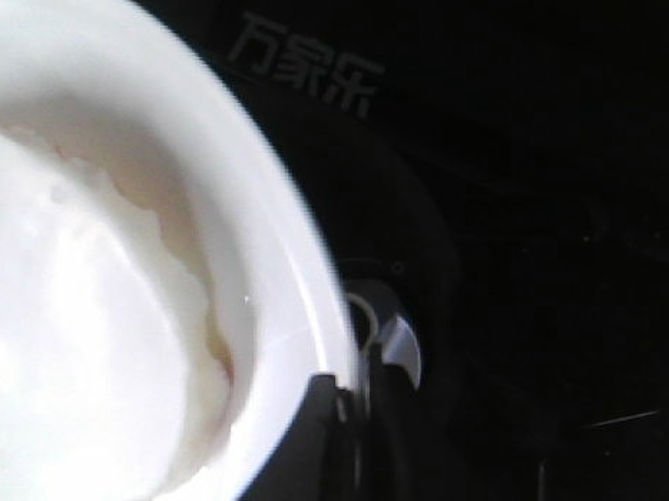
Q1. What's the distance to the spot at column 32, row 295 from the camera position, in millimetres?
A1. 133 mm

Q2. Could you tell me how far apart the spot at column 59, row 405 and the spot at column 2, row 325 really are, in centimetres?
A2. 1.9 cm

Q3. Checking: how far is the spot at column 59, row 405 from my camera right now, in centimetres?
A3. 13.6 cm

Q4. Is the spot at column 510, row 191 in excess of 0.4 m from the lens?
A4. no

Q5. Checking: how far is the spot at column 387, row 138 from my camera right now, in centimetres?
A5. 19.0 cm

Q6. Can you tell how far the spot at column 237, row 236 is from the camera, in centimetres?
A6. 13.1 cm

